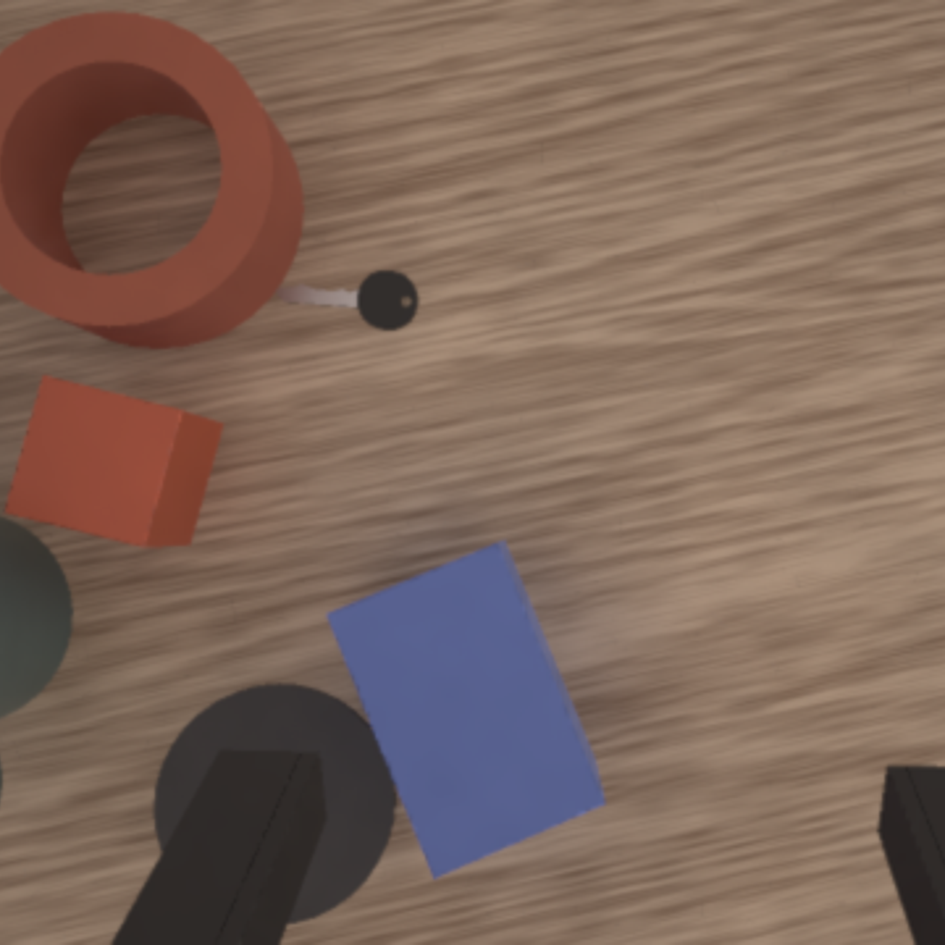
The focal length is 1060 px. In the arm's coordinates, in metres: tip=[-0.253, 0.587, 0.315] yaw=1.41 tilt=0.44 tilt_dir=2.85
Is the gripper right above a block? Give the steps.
Block: at (468, 707)
Spot straight below the gripper: (560, 605)
Gap right in the picture ≈ -0.031 m
Gap up in the picture ≈ -0.029 m
Picture right, in the arm's axes = (cos(yaw), sin(yaw)) = (cos(1.41), sin(1.41)) = (0.160, 0.987)
Picture up, in the arm's axes = (-sin(yaw), cos(yaw)) = (-0.987, 0.160)
Move = gap right × picture right + gap up × picture up = -0.031 × (0.160, 0.987) + (-0.029) × (-0.987, 0.160) = (0.024, -0.035) m
Goal = tip + move = (-0.253, 0.587) + (0.024, -0.035) = (-0.229, 0.552) m
Distance to move = √(0.024² + (-0.035)²) = 0.042 m
Lined up (within 0.02 m)? 0.042 ≥ 0.02, so no
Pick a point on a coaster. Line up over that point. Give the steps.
Coaster: at (345, 778)
Spot straight below the gripper: (560, 605)
Gap right in the picture ≈ -0.081 m
Gap up in the picture ≈ -0.067 m
Picture right, in the arm's axes = (cos(yaw), sin(yaw)) = (cos(1.41), sin(1.41)) = (0.160, 0.987)
Picture up, in the arm's axes = (-sin(yaw), cos(yaw)) = (-0.987, 0.160)
Move = gap right × picture right + gap up × picture up = -0.081 × (0.160, 0.987) + (-0.067) × (-0.987, 0.160) = (0.053, -0.091) m
Goal = tip + move = (-0.253, 0.587) + (0.053, -0.091) = (-0.200, 0.496) m
Distance to move = √(0.053² + (-0.091)²) = 0.105 m
Lined up already (within 0.02 m)? 0.105 ≥ 0.02, so no
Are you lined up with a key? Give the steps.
Key: at (368, 300)
Spot straight below the gripper: (560, 605)
Gap right in the picture ≈ -0.078 m
Gap up in the picture ≈ 0.118 m
Picture right, in the arm's axes = (cos(yaw), sin(yaw)) = (cos(1.41), sin(1.41)) = (0.160, 0.987)
Picture up, in the arm's axes = (-sin(yaw), cos(yaw)) = (-0.987, 0.160)
Move = gap right × picture right + gap up × picture up = -0.078 × (0.160, 0.987) + 0.118 × (-0.987, 0.160) = (-0.129, -0.058) m
Goal = tip + move = (-0.253, 0.587) + (-0.129, -0.058) = (-0.382, 0.529) m
Distance to move = √((-0.129)² + (-0.058)²) = 0.141 m
Lined up (within 0.02 m)? 0.141 ≥ 0.02, so no
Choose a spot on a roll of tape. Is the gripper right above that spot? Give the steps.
Roll of tape: at (53, 127)
Spot straight below the gripper: (560, 605)
Gap right in the picture ≈ -0.191 m
Gap up in the picture ≈ 0.175 m
Picture right, in the arm's axes = (cos(yaw), sin(yaw)) = (cos(1.41), sin(1.41)) = (0.160, 0.987)
Picture up, in the arm's axes = (-sin(yaw), cos(yaw)) = (-0.987, 0.160)
Move = gap right × picture right + gap up × picture up = -0.191 × (0.160, 0.987) + 0.175 × (-0.987, 0.160) = (-0.203, -0.161) m
Goal = tip + move = (-0.253, 0.587) + (-0.203, -0.161) = (-0.456, 0.426) m
Distance to move = √((-0.203)² + (-0.161)²) = 0.259 m
Lined up (within 0.02 m)? 0.259 ≥ 0.02, so no
